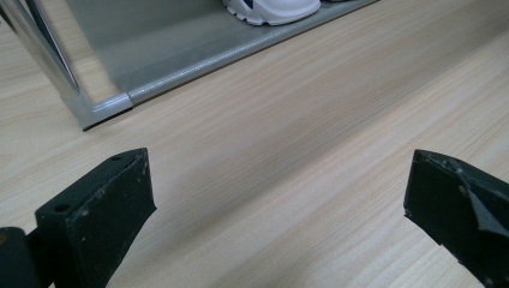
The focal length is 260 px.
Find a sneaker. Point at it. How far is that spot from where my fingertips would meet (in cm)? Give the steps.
Where the fingertips would meet: pixel (276, 161), depth ≈ 11.4 cm
Sneaker: pixel (276, 12), depth ≈ 22.1 cm
Forward = object depth − fingertip depth = 22.1 − 11.4 = 10.7 cm
Right of the fingertips ≈ 0.9 cm
Down from the fingertips ≈ -12.0 cm
Distance = √(forward² + right² + down²) = √(10.7² + 0.9² + (-12.0)²) = 16.1 cm
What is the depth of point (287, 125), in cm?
18.8
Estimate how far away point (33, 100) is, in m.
0.18
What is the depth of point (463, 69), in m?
0.23
